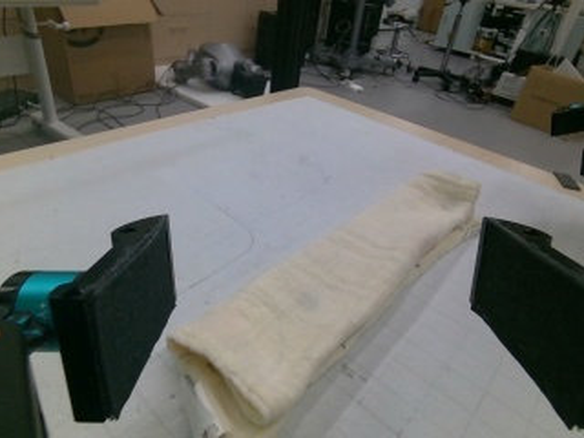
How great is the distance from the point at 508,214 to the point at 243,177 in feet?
0.881

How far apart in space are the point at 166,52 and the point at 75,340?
2997 millimetres

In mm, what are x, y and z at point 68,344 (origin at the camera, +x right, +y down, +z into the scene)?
(-37, 20, 64)

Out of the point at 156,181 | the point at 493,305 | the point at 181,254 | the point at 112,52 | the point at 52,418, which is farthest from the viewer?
the point at 112,52

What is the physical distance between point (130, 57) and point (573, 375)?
258.7cm

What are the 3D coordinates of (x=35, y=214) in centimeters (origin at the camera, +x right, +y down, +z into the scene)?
(-20.5, -0.4, 31.0)

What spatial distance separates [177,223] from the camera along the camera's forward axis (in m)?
0.322

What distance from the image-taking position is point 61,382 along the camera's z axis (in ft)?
0.657

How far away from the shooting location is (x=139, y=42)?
89.05 inches

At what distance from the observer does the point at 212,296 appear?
262 millimetres

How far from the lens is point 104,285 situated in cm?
6.6

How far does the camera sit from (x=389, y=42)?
3674mm

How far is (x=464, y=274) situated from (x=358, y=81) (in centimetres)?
315.0

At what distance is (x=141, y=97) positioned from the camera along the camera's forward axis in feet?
7.723

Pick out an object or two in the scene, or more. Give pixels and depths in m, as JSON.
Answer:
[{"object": "cloth", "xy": [263, 364], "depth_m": 0.199}]

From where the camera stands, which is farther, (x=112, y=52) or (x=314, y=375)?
(x=112, y=52)

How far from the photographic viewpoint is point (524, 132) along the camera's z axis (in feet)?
8.711

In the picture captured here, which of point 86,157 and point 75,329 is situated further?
point 86,157
